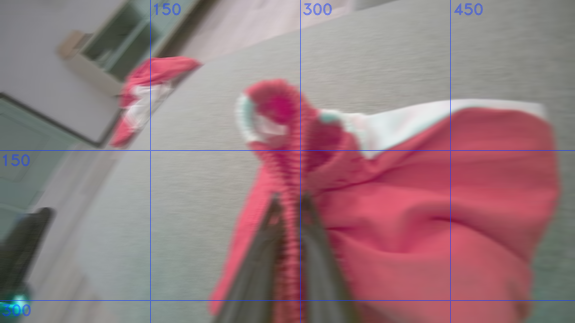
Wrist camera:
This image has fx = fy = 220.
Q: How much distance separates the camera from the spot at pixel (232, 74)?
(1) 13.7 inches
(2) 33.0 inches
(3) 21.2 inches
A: (1)
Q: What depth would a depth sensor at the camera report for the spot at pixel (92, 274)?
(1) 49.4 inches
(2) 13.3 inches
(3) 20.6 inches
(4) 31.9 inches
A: (2)
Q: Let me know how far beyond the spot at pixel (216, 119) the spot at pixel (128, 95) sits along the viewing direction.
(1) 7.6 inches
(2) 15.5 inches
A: (1)
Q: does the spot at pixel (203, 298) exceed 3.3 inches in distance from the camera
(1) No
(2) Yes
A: (2)
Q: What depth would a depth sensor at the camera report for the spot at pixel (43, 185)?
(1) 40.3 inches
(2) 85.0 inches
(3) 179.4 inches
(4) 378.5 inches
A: (2)
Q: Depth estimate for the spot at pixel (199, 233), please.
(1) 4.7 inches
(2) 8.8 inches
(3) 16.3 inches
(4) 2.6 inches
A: (2)
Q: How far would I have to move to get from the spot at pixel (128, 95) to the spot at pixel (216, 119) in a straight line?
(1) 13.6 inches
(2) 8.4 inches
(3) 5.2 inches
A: (1)
